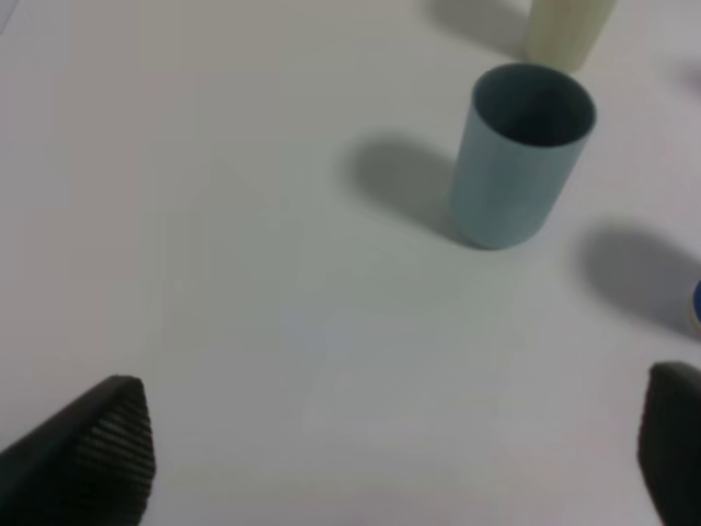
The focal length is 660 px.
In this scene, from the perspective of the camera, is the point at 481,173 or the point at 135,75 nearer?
the point at 481,173

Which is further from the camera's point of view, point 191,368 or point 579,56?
point 579,56

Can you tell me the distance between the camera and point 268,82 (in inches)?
20.30

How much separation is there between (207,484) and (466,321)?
165mm

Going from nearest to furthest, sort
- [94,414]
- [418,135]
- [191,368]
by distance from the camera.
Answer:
1. [94,414]
2. [191,368]
3. [418,135]

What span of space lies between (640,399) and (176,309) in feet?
0.84

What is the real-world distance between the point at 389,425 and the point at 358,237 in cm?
12.9

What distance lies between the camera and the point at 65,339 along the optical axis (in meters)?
0.36

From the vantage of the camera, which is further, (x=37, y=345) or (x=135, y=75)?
(x=135, y=75)

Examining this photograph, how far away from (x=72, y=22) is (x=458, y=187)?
0.36m

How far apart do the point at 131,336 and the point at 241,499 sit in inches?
4.36

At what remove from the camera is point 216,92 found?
505mm

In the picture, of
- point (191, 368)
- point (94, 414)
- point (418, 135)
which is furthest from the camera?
point (418, 135)

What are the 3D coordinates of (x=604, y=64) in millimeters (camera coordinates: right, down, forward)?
(208, -160, 550)

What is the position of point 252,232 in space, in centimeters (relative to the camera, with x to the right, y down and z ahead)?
(-6.1, -1.7, 41.8)

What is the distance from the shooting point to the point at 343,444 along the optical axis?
0.33m

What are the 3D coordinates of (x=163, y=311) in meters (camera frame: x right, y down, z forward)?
(-0.104, 0.030, 0.376)

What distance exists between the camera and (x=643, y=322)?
1.272 feet

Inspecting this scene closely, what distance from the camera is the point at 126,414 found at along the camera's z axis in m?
0.11

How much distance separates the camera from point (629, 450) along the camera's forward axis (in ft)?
1.10

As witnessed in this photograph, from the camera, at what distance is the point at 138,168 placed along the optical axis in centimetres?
45.0

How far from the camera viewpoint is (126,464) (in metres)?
0.11

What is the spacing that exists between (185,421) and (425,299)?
0.491ft
